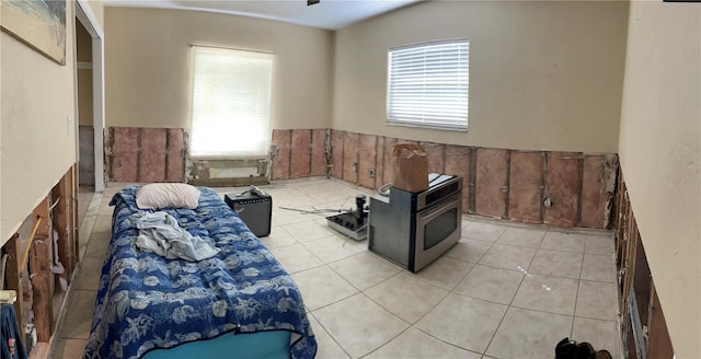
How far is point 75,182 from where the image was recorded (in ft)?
9.50

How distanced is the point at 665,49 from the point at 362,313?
6.81ft

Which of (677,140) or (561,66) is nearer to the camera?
(677,140)

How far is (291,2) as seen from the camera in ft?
17.1

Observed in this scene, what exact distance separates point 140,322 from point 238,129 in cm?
464

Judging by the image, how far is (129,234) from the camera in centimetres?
258

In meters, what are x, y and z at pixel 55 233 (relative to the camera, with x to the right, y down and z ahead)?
(-1.89, 0.35, 2.48)

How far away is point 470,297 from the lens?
2.77 metres

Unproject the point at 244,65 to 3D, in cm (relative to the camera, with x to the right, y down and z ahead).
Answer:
(-163, -177, 597)

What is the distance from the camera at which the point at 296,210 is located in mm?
4914

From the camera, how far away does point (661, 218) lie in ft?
4.05

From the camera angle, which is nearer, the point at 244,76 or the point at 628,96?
the point at 628,96

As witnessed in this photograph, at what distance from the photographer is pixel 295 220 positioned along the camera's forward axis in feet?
14.8

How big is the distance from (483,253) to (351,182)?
3.25 meters

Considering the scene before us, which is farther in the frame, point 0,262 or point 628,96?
point 628,96

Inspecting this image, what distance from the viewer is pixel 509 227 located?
4.30 meters

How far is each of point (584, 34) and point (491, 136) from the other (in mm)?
1333

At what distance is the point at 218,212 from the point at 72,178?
3.44 feet

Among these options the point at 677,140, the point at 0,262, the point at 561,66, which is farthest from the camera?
the point at 561,66

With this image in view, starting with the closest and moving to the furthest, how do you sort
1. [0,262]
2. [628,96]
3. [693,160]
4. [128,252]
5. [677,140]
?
[693,160], [677,140], [0,262], [128,252], [628,96]

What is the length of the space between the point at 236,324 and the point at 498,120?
3676 millimetres

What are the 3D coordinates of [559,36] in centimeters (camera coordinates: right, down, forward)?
(214, -146, 395)

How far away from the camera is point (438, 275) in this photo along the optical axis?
3121mm
